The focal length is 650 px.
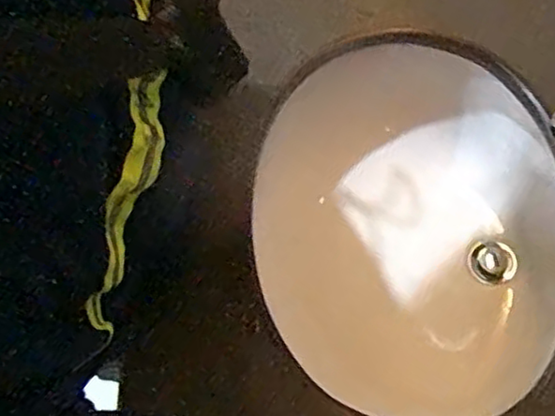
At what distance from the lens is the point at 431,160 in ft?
2.91

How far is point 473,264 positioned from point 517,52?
0.900ft

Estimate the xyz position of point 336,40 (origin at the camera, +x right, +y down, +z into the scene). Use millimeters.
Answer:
(69, -196, 760)

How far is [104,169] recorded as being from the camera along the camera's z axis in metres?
0.39

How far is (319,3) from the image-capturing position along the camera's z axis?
2.587 feet

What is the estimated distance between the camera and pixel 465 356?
78.6 cm

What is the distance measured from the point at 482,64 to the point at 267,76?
0.25m

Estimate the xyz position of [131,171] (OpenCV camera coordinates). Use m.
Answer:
(-0.088, -0.022, 0.401)

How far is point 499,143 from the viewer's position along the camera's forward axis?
2.819 feet

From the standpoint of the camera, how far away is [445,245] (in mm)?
859

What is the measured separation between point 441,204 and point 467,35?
23.2 centimetres

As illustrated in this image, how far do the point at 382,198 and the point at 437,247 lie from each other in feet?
0.32

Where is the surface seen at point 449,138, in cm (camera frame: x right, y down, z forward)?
(23.5, -9.5, 88.5)

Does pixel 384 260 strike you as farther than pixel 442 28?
Yes

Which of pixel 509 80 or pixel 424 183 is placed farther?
pixel 424 183

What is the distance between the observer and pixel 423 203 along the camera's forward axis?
2.891 feet

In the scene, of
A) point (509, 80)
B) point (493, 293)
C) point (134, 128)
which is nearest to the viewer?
point (134, 128)

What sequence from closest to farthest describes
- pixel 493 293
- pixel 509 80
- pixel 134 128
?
pixel 134 128 → pixel 509 80 → pixel 493 293

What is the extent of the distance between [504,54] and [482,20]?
0.06m

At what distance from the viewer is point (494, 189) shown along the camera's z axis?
2.818 ft

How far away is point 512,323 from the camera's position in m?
0.80

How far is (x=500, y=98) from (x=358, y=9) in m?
0.20
